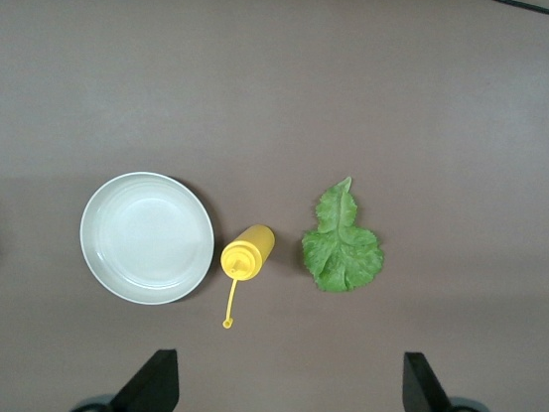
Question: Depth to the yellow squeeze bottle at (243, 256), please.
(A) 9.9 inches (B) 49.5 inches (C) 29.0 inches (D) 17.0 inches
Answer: (D) 17.0 inches

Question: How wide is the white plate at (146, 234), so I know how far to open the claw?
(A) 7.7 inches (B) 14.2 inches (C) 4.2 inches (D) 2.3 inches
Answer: (A) 7.7 inches

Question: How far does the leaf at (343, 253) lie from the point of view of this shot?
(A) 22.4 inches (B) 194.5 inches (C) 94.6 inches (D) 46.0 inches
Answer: (A) 22.4 inches

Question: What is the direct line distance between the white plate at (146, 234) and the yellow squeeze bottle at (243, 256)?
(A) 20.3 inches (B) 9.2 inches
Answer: (B) 9.2 inches

